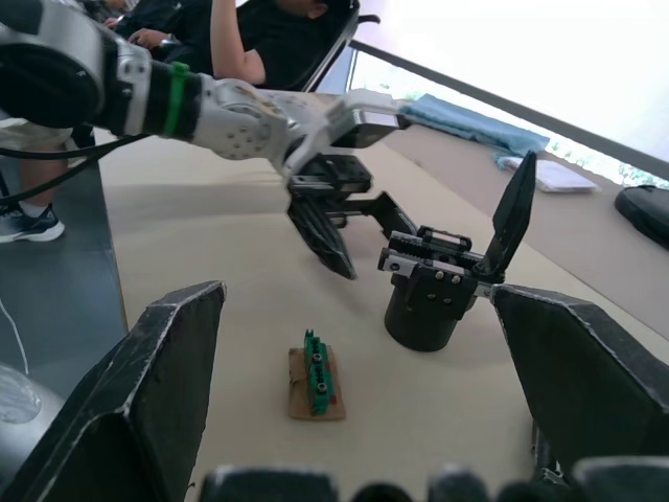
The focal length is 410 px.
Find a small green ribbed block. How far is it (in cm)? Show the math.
Position in the image: (317, 365)
Endpoints: (311, 330), (325, 414)
Apparent size = sqrt((325 - 311)**2 + (414 - 330)**2) = 85 px
Real size ~ 4.9 cm
Depth = focal length * real size / apparent size = 410 * 4.9 / 85 = 23.6 cm
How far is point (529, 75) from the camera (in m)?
0.982
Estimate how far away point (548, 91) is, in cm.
94.8
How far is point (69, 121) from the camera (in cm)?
27.0
